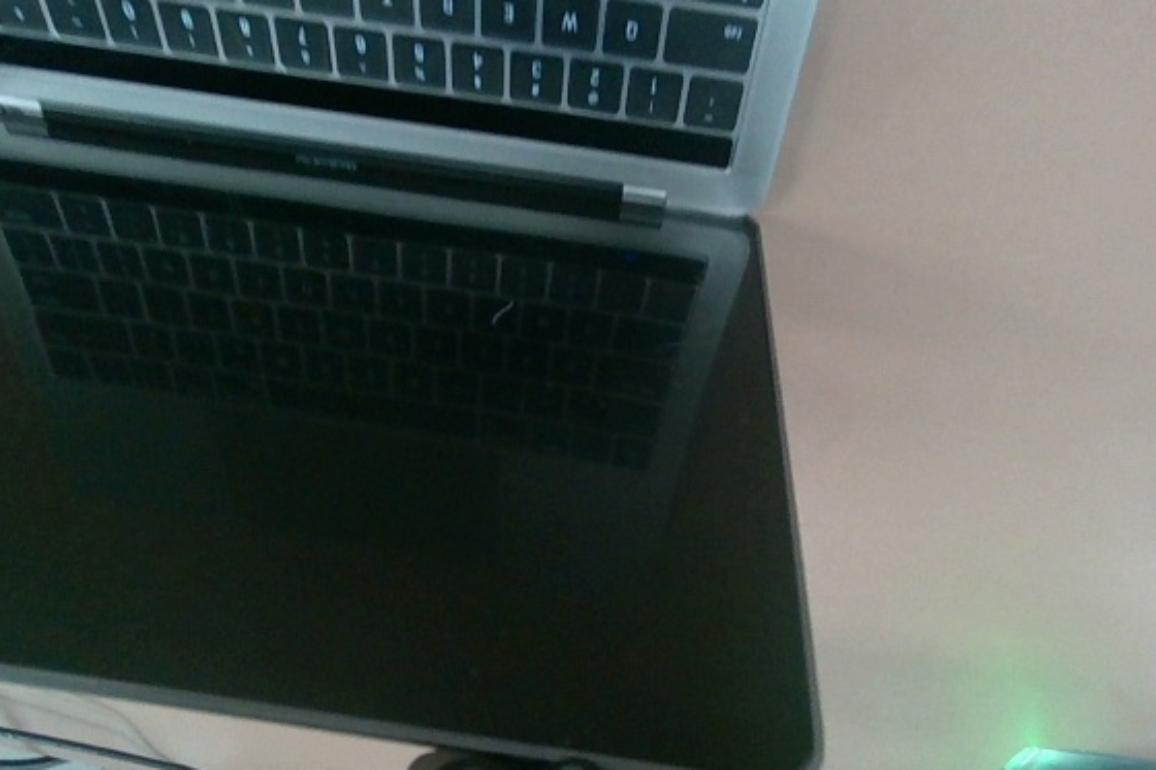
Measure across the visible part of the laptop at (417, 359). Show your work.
Actual size ≈ 18.5 cm
Endpoints: (7, 359), (768, 359)
Size in the image = 768 − 7 = 761 px
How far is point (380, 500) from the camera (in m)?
0.161
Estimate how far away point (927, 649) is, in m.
0.437
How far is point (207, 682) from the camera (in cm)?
12.7
